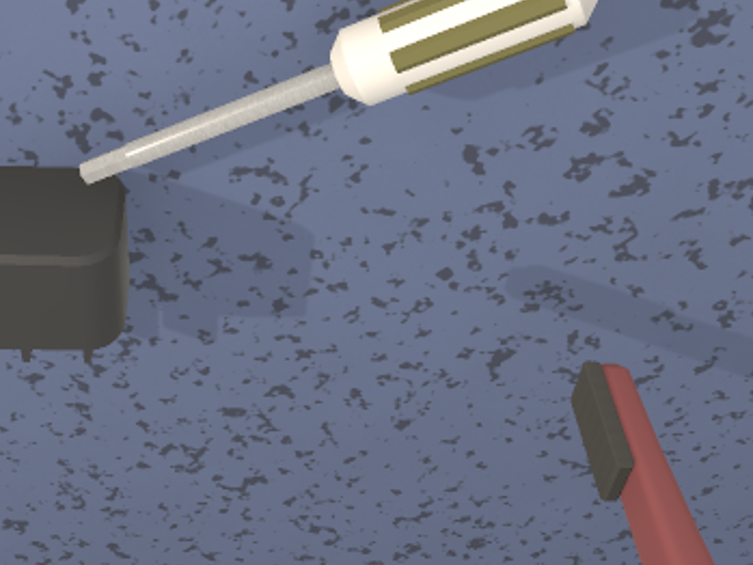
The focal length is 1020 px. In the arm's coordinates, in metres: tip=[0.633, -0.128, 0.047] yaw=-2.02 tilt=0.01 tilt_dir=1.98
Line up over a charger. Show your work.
Charger: at (44, 259)
Spot straight below the gripper: (233, 128)
Error right in the image: about -0.033 m
Error up in the image: about -0.017 m
Image right, in the arm's axes = (cos(yaw), sin(yaw)) = (cos(-2.02), sin(-2.02)) = (-0.434, -0.901)
Image up, in the arm's axes = (-sin(yaw), cos(yaw)) = (0.901, -0.434)
Move = error right * image right + error up * image up = -0.033 * (-0.434, -0.901) + (-0.017) * (0.901, -0.434) = (-0.001, 0.037) m
Goal = tip + move = (0.633, -0.128) + (-0.001, 0.037) = (0.632, -0.091) m
Distance to move = sqrt((-0.001)^2 + 0.037^2) = 0.037 m
Lined up to begin with (within 0.02 m)? 0.037 >= 0.02, so no
